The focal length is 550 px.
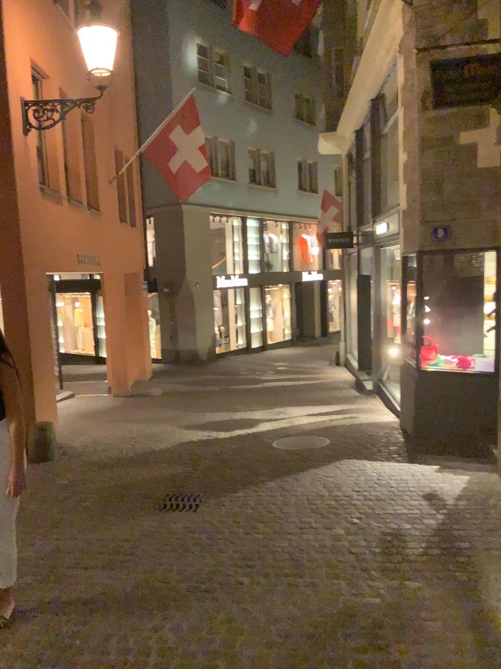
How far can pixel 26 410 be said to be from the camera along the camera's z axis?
293cm

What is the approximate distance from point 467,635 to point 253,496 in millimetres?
2326

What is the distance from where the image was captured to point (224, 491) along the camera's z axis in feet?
16.1

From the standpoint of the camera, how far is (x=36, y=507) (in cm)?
459

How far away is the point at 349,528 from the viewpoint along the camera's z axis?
401 centimetres

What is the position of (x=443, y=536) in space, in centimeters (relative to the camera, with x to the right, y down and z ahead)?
(133, 143, 381)

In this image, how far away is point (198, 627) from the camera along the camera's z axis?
2.81 m

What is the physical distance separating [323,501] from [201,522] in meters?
1.04

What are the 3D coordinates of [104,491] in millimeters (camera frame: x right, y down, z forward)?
(-1300, 1469, 4973)

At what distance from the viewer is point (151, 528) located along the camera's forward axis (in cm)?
414

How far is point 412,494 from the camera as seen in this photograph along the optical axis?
4676 millimetres

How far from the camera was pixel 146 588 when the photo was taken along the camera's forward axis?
10.6ft

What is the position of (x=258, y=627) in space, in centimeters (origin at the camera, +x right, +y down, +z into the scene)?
(4, 150, 279)

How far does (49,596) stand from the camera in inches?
125
